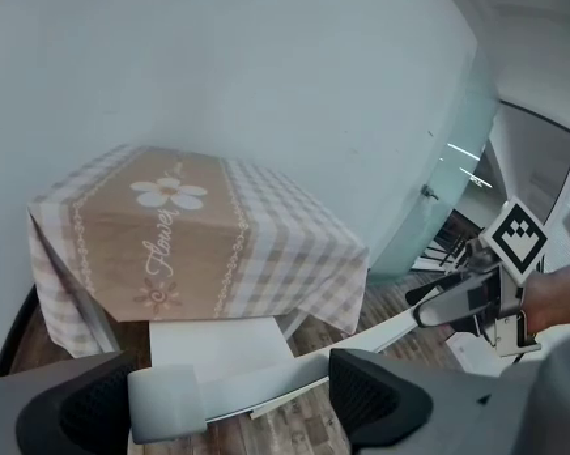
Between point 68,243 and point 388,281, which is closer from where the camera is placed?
point 68,243

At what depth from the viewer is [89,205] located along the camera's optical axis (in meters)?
0.244

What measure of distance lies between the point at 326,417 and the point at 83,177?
4.334ft

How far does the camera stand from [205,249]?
36.6 cm

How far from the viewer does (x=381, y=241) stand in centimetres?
181.6

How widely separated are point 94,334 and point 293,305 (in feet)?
2.111

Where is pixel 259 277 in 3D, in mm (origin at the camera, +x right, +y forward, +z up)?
(-59, 460, -120)

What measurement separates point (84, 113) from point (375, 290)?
8.256 ft

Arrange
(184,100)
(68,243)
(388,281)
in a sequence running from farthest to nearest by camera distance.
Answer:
(388,281), (184,100), (68,243)

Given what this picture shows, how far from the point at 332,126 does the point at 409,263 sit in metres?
1.819

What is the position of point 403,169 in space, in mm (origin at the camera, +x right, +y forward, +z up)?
(909, 1469, 454)

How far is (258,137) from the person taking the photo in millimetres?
945

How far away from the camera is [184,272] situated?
37.3 centimetres

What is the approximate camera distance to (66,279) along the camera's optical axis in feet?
0.856

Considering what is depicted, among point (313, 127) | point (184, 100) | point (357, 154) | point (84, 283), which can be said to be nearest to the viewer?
point (84, 283)

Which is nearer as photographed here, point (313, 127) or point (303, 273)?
point (303, 273)

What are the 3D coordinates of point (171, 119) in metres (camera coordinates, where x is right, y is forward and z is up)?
(-0.468, 0.738, 0.495)

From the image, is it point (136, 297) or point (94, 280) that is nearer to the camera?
point (94, 280)

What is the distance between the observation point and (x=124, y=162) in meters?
0.464

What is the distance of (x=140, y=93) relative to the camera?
0.626 m

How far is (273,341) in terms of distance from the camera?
53.0 centimetres

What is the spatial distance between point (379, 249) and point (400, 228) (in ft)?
0.881

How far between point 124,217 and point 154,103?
0.708 meters
